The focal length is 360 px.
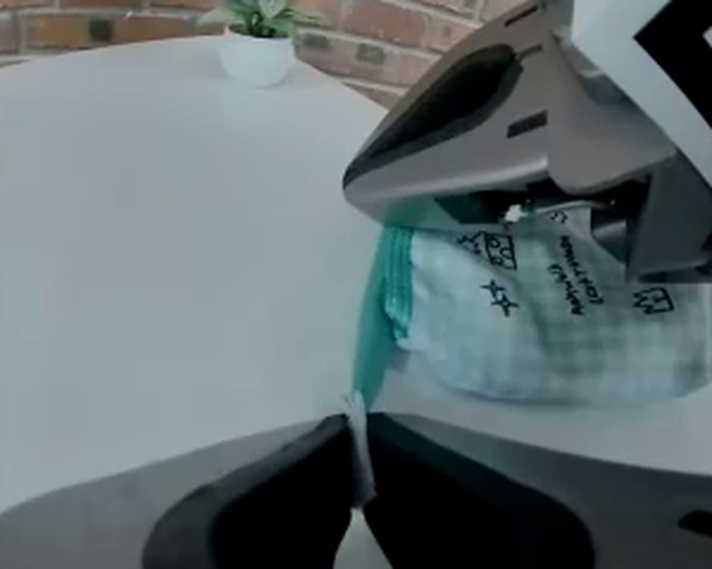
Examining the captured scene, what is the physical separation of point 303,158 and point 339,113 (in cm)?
8.3

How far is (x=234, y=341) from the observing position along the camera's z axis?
12.6 centimetres

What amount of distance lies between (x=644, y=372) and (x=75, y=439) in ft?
0.67

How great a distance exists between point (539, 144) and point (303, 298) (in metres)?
0.10

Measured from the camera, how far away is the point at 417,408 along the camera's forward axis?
0.13 metres

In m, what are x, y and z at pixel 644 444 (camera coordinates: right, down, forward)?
(0.127, 0.074, 0.132)

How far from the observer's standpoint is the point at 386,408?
131 millimetres

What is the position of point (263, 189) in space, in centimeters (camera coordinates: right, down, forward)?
(-5.0, -5.0, 18.3)

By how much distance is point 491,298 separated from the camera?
0.14 meters

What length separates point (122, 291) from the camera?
0.408ft

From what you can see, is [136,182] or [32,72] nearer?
[136,182]

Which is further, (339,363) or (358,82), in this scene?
(358,82)

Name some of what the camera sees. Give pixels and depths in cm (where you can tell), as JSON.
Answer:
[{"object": "teal zip band", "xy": [367, 315]}, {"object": "pouch", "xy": [548, 315], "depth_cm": 13.5}]

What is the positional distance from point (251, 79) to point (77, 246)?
0.20m

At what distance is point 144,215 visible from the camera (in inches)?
5.91

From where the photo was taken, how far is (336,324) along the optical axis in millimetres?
142

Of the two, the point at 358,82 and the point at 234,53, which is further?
the point at 358,82

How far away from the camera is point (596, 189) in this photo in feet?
0.21
